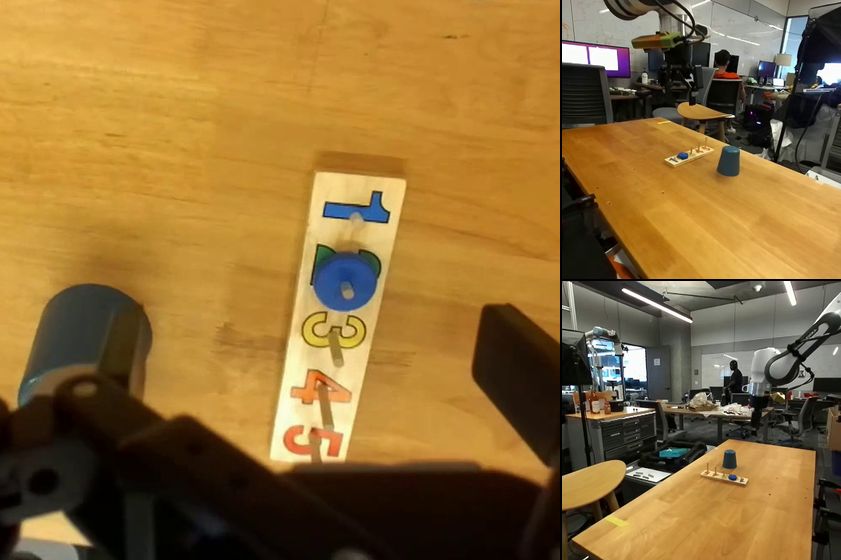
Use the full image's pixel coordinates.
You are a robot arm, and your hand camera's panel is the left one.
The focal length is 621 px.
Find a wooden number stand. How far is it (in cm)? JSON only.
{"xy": [355, 355], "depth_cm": 41.5}
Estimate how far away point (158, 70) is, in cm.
35.4
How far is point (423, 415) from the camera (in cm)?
43.4
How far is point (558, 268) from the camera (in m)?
0.386
